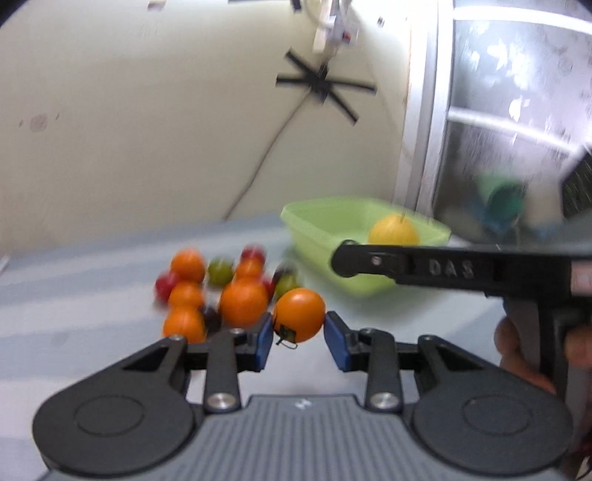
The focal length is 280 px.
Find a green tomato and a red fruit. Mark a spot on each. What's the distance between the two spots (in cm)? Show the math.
Green tomato: at (221, 269), depth ≈ 27.3 cm
Red fruit: at (167, 281), depth ≈ 23.7 cm
Gap in the image plane ≈ 4.5 cm
Depth gap = 27.3 - 23.7 = 3.6 cm
Total distance = √(gap in the image plane² + depth gap²) = √(4.5² + 3.6²) = 5.8 cm
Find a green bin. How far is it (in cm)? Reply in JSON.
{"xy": [342, 219], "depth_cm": 41.1}
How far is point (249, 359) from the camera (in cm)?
9.8
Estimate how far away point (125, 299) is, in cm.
23.9
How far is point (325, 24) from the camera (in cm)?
33.7
